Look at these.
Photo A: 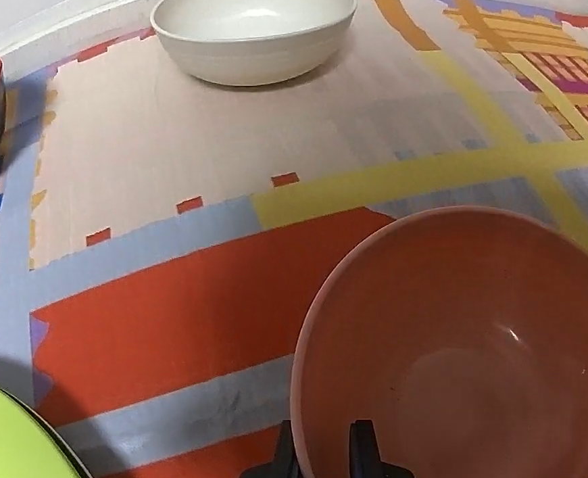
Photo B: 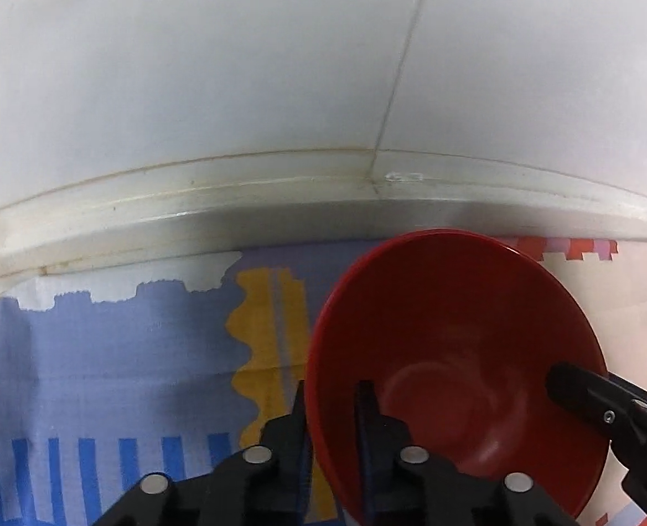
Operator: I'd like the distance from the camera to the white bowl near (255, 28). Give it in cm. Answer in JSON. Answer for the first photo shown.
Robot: {"answer_cm": 27.9}
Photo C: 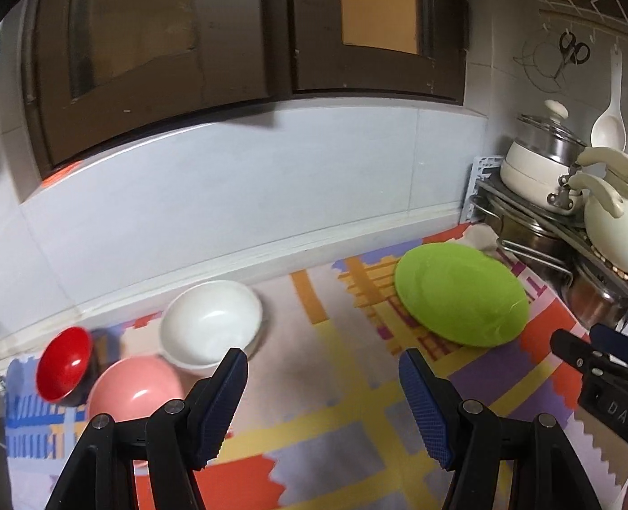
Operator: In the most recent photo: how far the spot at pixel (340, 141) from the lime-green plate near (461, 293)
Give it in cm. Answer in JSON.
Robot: {"answer_cm": 27.0}
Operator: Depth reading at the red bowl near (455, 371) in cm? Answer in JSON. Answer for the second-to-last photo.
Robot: {"answer_cm": 14.0}
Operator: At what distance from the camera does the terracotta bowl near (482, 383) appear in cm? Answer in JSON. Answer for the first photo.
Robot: {"answer_cm": 13.3}
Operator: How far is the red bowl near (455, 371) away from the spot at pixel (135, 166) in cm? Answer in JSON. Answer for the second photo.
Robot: {"answer_cm": 16.8}
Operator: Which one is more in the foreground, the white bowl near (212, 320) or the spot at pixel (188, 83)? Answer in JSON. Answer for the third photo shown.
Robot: {"answer": "spot at pixel (188, 83)"}
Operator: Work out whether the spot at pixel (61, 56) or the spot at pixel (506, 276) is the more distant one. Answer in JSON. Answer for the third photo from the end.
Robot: {"answer": "spot at pixel (61, 56)"}
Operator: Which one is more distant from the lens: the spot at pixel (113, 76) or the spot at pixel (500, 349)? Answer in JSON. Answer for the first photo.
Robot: {"answer": "spot at pixel (113, 76)"}
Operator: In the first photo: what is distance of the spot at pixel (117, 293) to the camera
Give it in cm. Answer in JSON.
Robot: {"answer_cm": 17.0}
